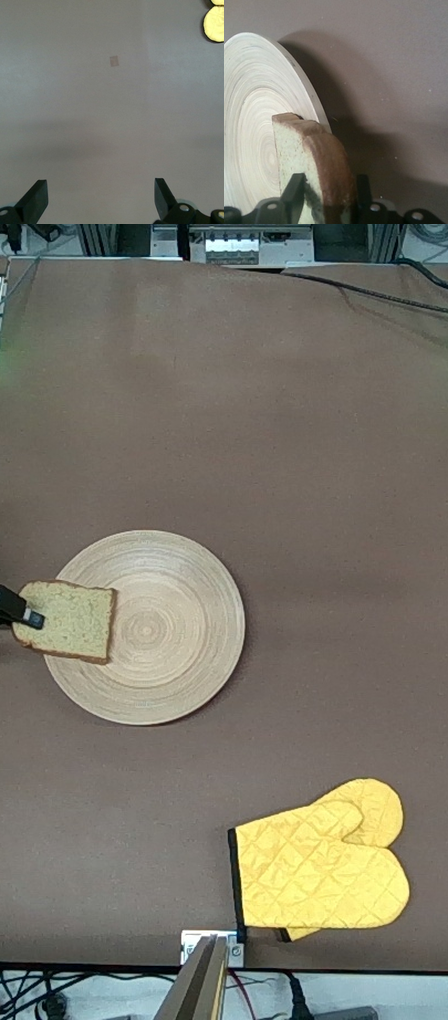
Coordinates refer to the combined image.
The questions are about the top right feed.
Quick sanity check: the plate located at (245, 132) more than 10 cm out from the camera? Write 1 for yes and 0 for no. 1
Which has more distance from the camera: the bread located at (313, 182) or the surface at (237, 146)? The surface at (237, 146) is the more distant one.
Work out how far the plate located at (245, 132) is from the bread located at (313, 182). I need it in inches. It's about 8.9 in.
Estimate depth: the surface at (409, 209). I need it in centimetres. Around 18.4 cm.
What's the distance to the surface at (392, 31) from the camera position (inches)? The depth is 7.0 in.
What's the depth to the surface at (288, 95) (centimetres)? Its depth is about 24.6 cm.
